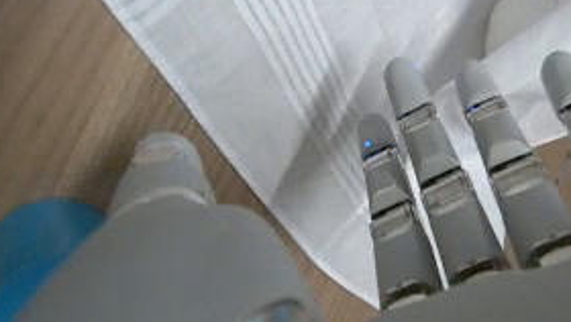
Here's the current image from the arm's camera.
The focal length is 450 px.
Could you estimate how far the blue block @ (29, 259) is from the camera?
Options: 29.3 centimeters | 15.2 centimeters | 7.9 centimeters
15.2 centimeters
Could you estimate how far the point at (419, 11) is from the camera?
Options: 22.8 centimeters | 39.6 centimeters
22.8 centimeters
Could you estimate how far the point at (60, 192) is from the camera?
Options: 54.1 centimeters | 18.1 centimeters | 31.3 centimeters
18.1 centimeters
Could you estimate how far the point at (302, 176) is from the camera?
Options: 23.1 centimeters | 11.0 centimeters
23.1 centimeters
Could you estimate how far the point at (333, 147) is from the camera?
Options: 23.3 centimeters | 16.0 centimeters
23.3 centimeters
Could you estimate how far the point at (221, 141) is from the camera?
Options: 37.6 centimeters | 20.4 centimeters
20.4 centimeters
